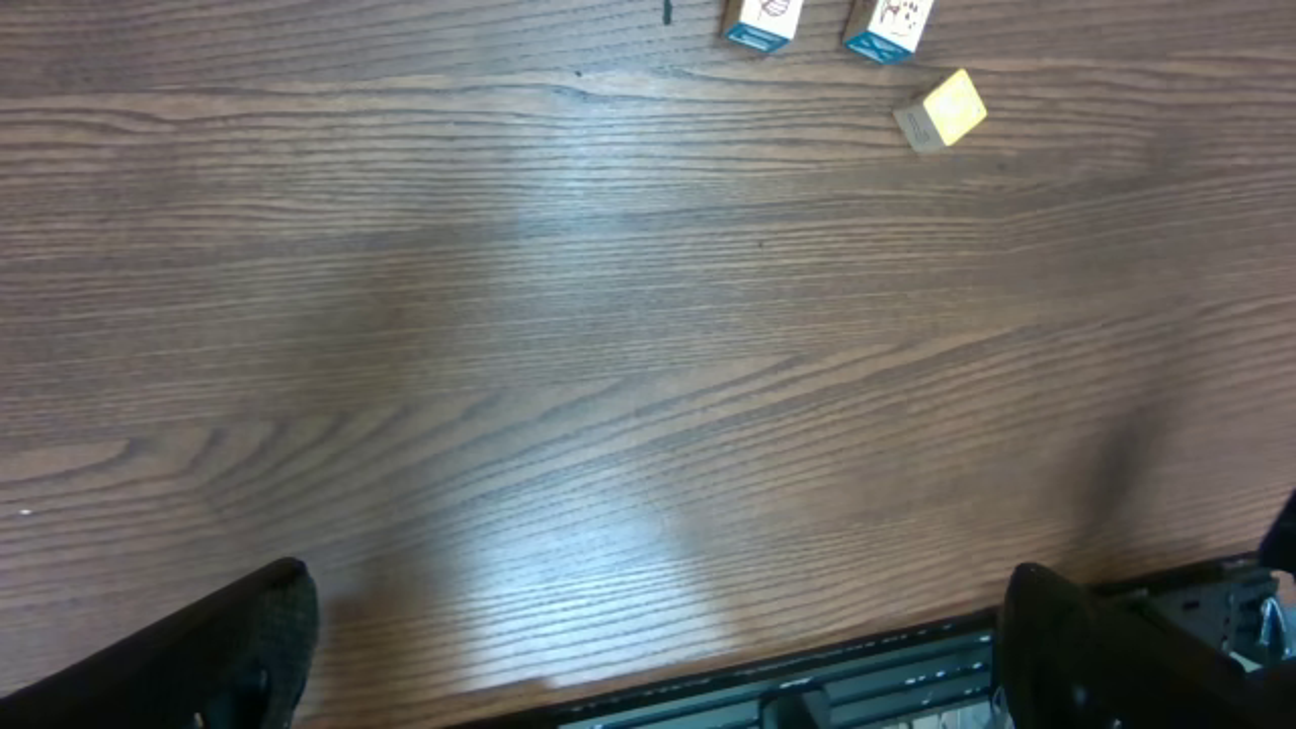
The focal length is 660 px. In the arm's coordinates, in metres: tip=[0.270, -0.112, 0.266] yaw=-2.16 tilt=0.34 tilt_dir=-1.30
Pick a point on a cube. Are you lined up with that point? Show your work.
Cube: at (750, 33)
Going straight down, the gripper lands at: (533, 329)
Gap right in the picture ≈ 0.110 m
Gap up in the picture ≈ 0.153 m
Picture right, in the arm's axes = (cos(yaw), sin(yaw)) = (cos(-2.16), sin(-2.16)) = (-0.556, -0.831)
Picture up, in the arm's axes = (-sin(yaw), cos(yaw)) = (0.831, -0.556)
Move = gap right × picture right + gap up × picture up = 0.110 × (-0.556, -0.831) + 0.153 × (0.831, -0.556) = (0.066, -0.176) m
Target = tip + move = (0.270, -0.112) + (0.066, -0.176) = (0.336, -0.288) m
Distance to move = √(0.066² + (-0.176)²) = 0.188 m
Lined up (within 0.02 m)? 0.188 ≥ 0.02, so no
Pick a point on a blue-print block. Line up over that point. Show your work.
Blue-print block: at (865, 43)
Going straight down, the gripper lands at: (533, 329)
Gap right in the picture ≈ 0.177 m
Gap up in the picture ≈ 0.153 m
Picture right, in the arm's axes = (cos(yaw), sin(yaw)) = (cos(-2.16), sin(-2.16)) = (-0.556, -0.831)
Picture up, in the arm's axes = (-sin(yaw), cos(yaw)) = (0.831, -0.556)
Move = gap right × picture right + gap up × picture up = 0.177 × (-0.556, -0.831) + 0.153 × (0.831, -0.556) = (0.029, -0.232) m
Target = tip + move = (0.270, -0.112) + (0.029, -0.232) = (0.299, -0.344) m
Distance to move = √(0.029² + (-0.232)²) = 0.234 m
Lined up already (within 0.02 m)? 0.234 ≥ 0.02, so no
